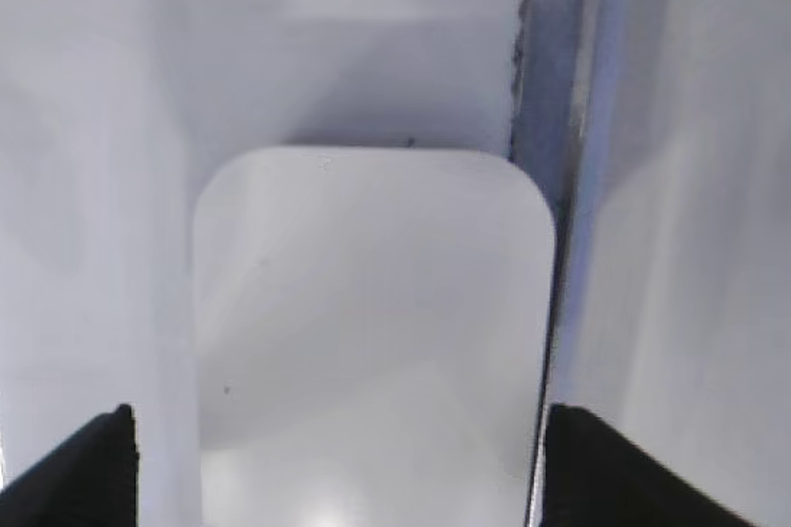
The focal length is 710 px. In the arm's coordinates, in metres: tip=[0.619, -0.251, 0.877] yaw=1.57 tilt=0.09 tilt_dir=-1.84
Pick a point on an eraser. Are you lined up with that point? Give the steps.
Eraser: at (368, 303)
Spot straight below the gripper: (337, 439)
Gap right in the picture ≈ 0.005 m
Gap up in the picture ≈ 0.025 m
Picture right, in the arm's axes = (cos(yaw), sin(yaw)) = (cos(1.57), sin(1.57)) = (0.001, 1.000)
Picture up, in the arm's axes = (-sin(yaw), cos(yaw)) = (-1.000, 0.001)
Move = gap right × picture right + gap up × picture up = 0.005 × (0.001, 1.000) + 0.025 × (-1.000, 0.001) = (-0.025, 0.005) m
Goal = tip + move = (0.619, -0.251) + (-0.025, 0.005) = (0.594, -0.246) m
Distance to move = √((-0.025)² + 0.005²) = 0.025 m
Lined up (within 0.02 m)? 0.025 ≥ 0.02, so no
